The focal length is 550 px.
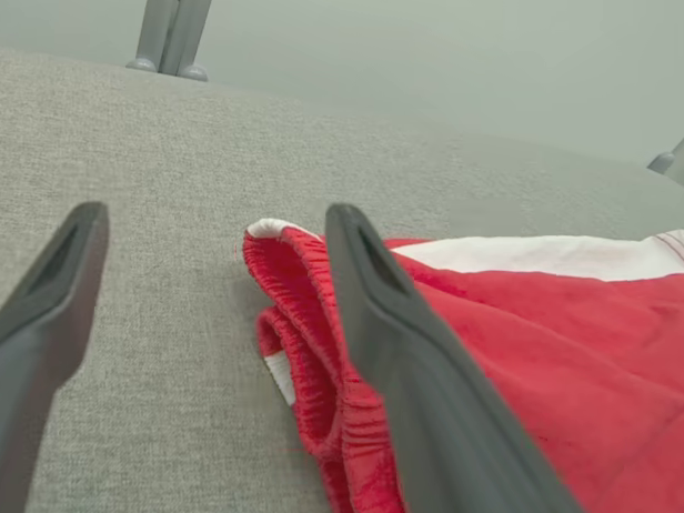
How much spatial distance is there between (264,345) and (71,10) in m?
0.524

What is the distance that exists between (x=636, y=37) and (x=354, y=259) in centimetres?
97.6

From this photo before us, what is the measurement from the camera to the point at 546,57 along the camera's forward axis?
34.05 inches

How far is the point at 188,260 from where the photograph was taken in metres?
0.235

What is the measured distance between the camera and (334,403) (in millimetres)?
202

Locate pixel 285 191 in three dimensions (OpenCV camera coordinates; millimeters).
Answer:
(-30, -36, 304)

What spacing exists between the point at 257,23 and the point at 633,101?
0.679m

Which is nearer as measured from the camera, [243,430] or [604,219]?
[243,430]

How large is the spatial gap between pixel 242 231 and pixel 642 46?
88.3 cm

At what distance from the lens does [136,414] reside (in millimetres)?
181

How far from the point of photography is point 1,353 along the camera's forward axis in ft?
0.210

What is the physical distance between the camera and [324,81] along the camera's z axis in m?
0.749

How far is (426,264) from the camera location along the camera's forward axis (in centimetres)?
27.6

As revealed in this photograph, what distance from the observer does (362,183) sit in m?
0.345

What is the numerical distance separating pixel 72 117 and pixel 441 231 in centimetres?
22.4

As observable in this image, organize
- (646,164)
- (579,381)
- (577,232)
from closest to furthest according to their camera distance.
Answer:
(579,381), (577,232), (646,164)

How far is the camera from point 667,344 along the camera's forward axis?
294 mm

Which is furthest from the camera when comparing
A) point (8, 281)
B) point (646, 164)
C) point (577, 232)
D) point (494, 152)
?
point (646, 164)

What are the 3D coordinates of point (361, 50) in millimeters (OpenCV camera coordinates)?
(29, -279, 735)

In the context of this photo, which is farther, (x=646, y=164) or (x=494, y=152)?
(x=646, y=164)

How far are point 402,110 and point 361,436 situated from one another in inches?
28.34

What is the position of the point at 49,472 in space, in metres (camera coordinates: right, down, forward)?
(-0.087, 0.067, 0.156)

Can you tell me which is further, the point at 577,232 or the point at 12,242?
the point at 577,232
